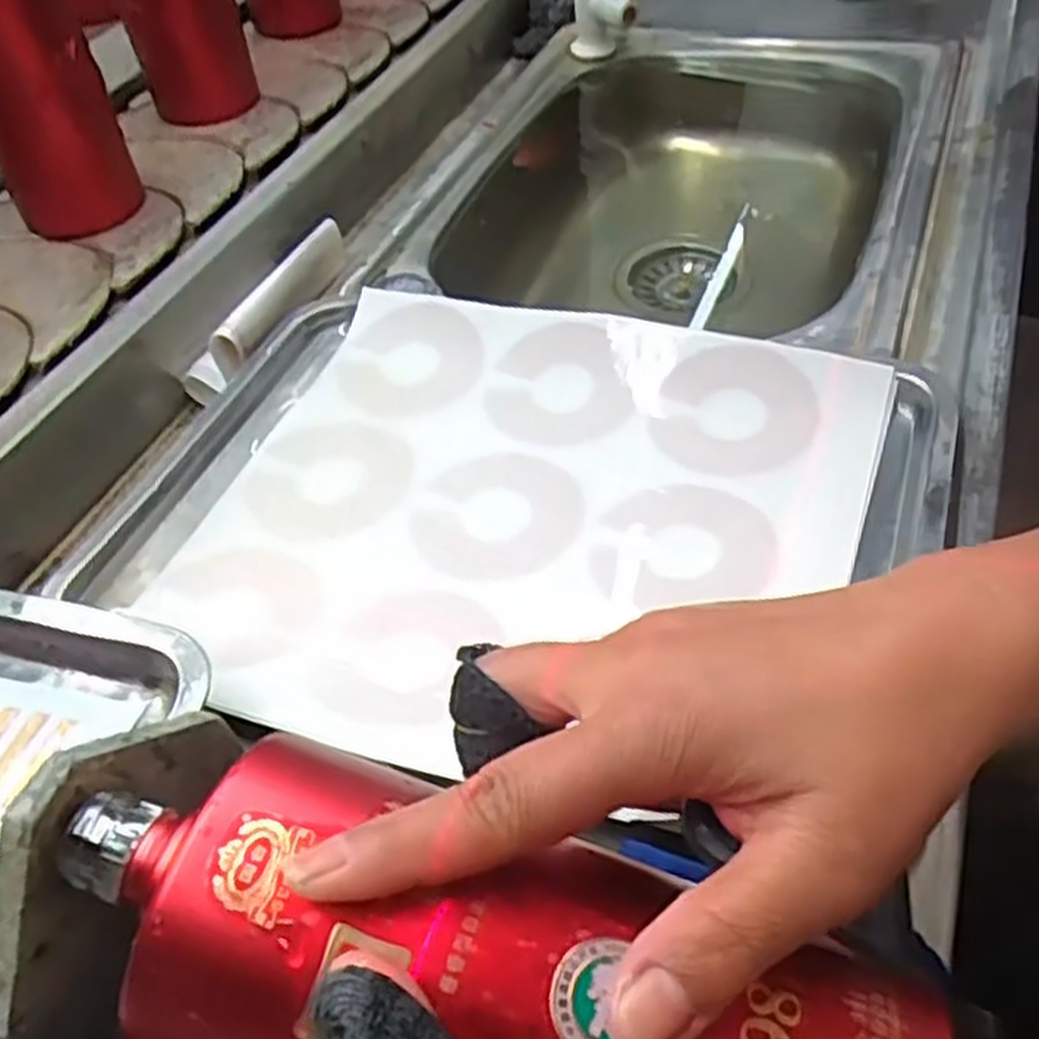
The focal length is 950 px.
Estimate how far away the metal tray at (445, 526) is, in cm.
45.7
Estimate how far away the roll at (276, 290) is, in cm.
57.9
